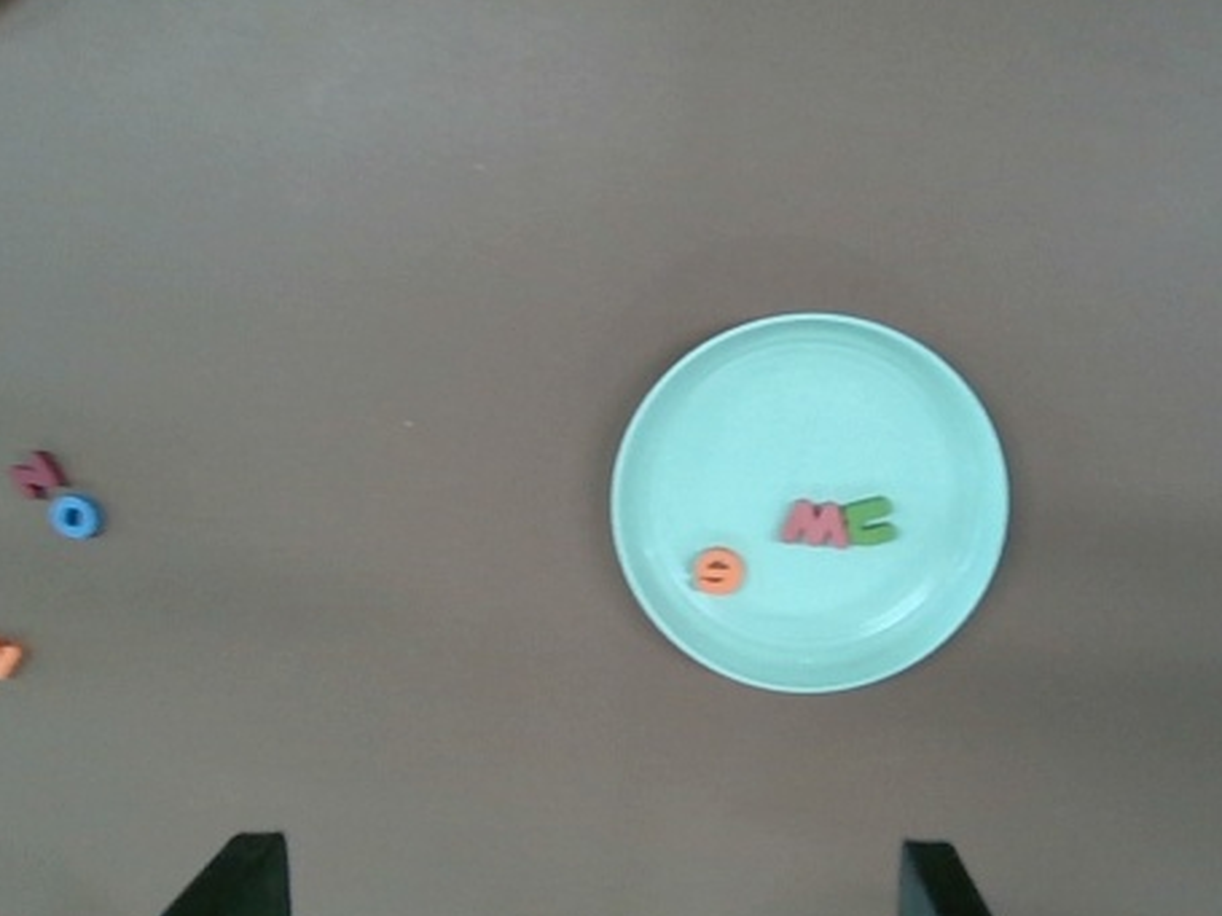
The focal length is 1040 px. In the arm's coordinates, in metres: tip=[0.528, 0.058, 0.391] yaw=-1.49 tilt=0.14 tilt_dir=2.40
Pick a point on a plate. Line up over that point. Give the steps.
Plate: at (801, 433)
Spot straight below the gripper: (718, 445)
Error right in the picture ≈ 0.043 m
Error up in the picture ≈ 0.006 m
Picture right, in the arm's axes = (cos(yaw), sin(yaw)) = (cos(-1.49), sin(-1.49)) = (0.081, -0.997)
Picture up, in the arm's axes = (-sin(yaw), cos(yaw)) = (0.997, 0.081)
Move = error right · picture right + error up · picture up = 0.043 · (0.081, -0.997) + 0.006 · (0.997, 0.081) = (0.009, -0.042) m
Target = tip + move = (0.528, 0.058) + (0.009, -0.042) = (0.537, 0.016) m
Length of the move = √(0.009² + (-0.042)²) = 0.043 m
Lined up before moving (within 0.02 m)? 0.043 ≥ 0.02, so no
